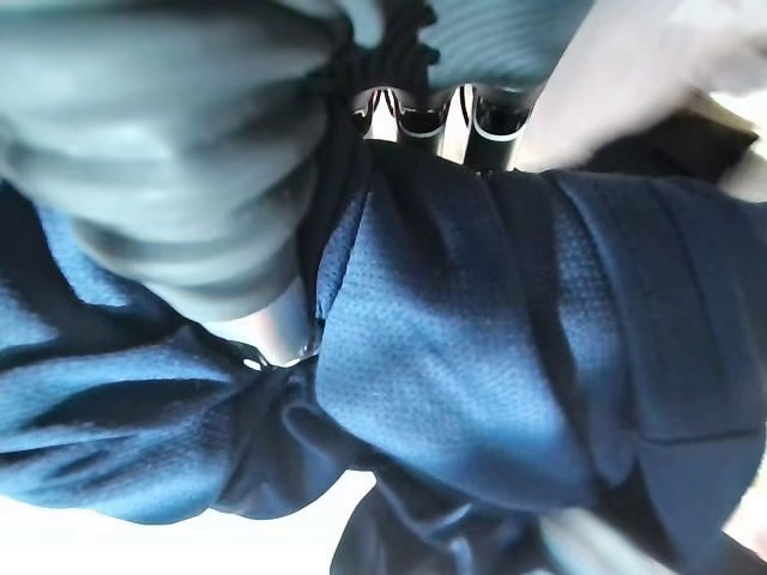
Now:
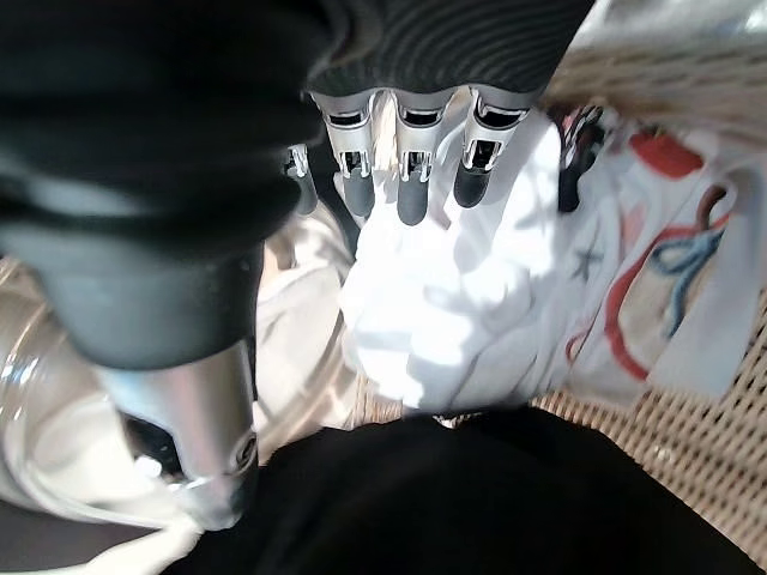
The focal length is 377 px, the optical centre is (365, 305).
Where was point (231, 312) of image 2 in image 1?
on the gripper
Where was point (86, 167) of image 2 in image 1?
on the gripper
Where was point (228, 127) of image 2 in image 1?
on the gripper
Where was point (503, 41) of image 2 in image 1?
on the gripper
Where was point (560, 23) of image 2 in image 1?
on the gripper
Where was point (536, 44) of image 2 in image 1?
on the gripper
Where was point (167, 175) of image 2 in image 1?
on the gripper
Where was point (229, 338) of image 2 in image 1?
on the gripper
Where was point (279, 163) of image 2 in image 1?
on the gripper
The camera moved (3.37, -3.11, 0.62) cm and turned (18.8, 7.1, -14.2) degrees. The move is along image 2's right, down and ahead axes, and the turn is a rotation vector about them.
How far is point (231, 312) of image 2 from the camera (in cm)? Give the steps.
Same point in image 1: it moves with the camera, so can't triangulate
Estimated depth ≈ 6.0 cm
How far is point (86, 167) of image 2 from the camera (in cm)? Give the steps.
Same point in image 1: it moves with the camera, so can't triangulate
Estimated depth ≈ 4.0 cm
